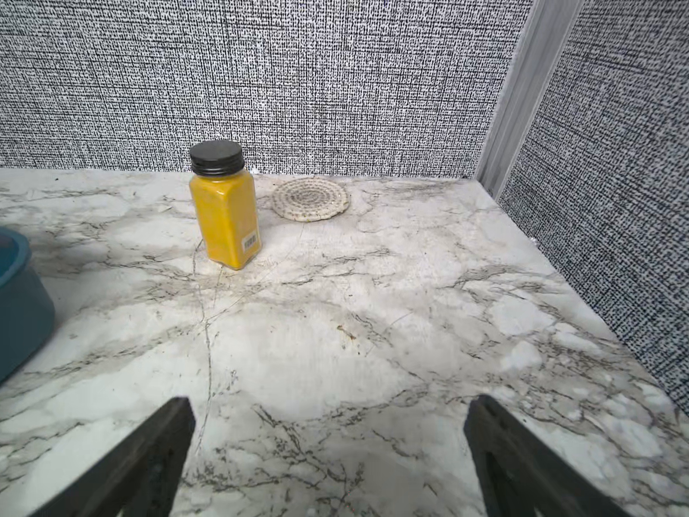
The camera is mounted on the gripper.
which of the spot at <42, 41> and the spot at <309, 275> does the camera see from farther away -> spot at <42, 41>
What depth does the camera see the spot at <432, 197> at in cm? Just the number. -> 42.4
Estimate depth: the spot at <404, 188>. Measure in cm. Just the number. -> 43.9
depth of the spot at <622, 386>
Measure in cm. Just the number. -> 22.3
